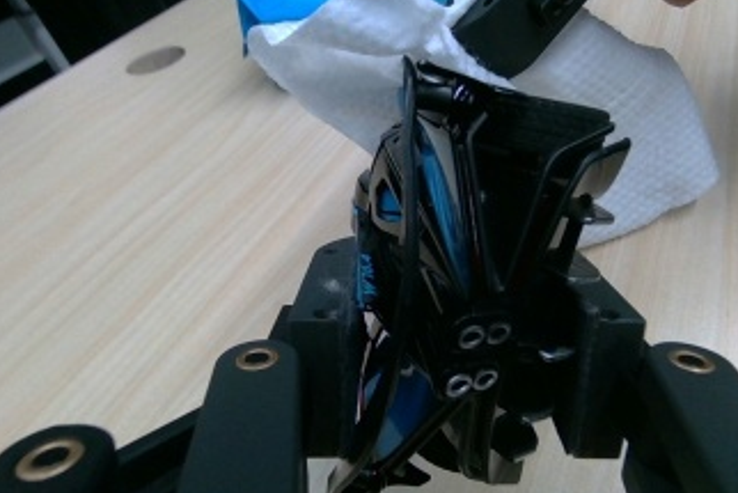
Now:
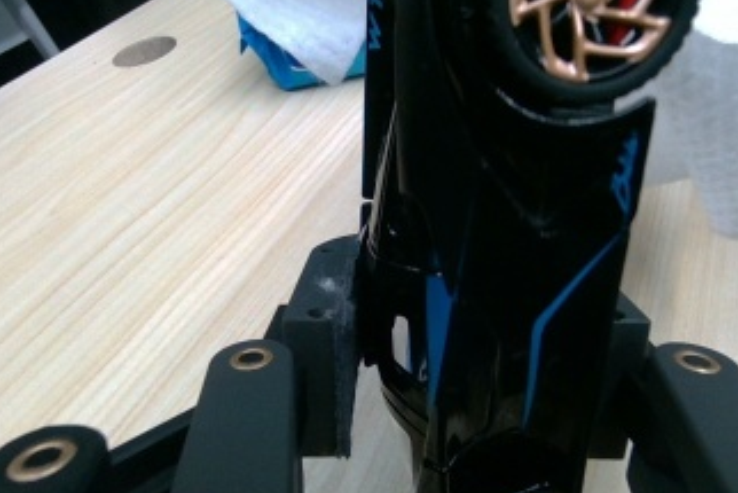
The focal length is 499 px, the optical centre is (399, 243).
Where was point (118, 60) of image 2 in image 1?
[130, 69]
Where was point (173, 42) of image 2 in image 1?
[182, 51]
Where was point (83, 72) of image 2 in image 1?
[98, 80]
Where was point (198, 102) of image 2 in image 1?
[204, 103]
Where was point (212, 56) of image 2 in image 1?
[219, 62]
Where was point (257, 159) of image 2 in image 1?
[259, 152]
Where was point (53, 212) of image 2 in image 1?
[72, 203]
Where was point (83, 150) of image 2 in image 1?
[99, 148]
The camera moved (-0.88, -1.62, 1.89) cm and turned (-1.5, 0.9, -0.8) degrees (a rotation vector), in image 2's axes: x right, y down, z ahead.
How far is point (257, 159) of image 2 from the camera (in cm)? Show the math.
Same point in image 1: (259, 152)
Lens distortion: small
Without the rotation = (259, 152) rotated by (1.5, -0.9, 0.8) degrees = (251, 136)
Parallax in y = 136 - 159 = -23 px
Pixels from centre = 136 - 243 = -107 px
Depth = (focal length × move down - pixels from centre × move ahead) / parallax = (499 × (-1.62) - (-107) × 1.89) / (-23) = (-808.38 - (-202.23)) / (-23) = -606.15 / (-23) = 26.4 cm
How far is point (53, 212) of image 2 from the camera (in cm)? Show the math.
Same point in image 1: (72, 203)
Lens distortion: small
Without the rotation = (72, 203) rotated by (1.5, -0.9, 0.8) degrees = (61, 185)
Parallax in y = 185 - 212 = -27 px
Pixels from centre = 185 - 243 = -58 px
Depth = (focal length × move down - pixels from centre × move ahead) / parallax = (499 × (-1.62) - (-58) × 1.89) / (-27) = (-808.38 - (-109.62)) / (-27) = -698.76 / (-27) = 25.9 cm
